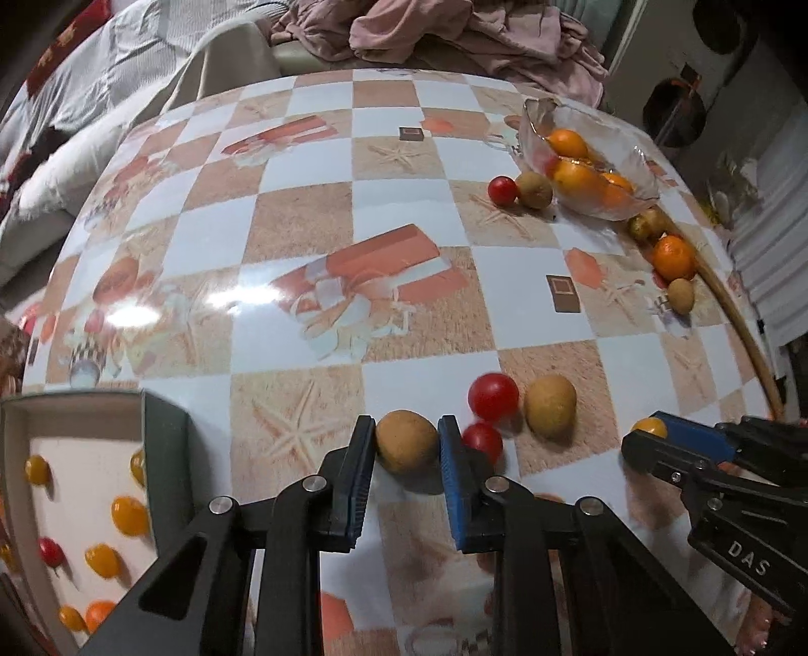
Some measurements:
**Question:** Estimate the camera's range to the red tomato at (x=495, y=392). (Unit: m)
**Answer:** About 0.121 metres.

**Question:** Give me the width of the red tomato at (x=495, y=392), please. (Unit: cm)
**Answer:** Close to 2.2 centimetres.

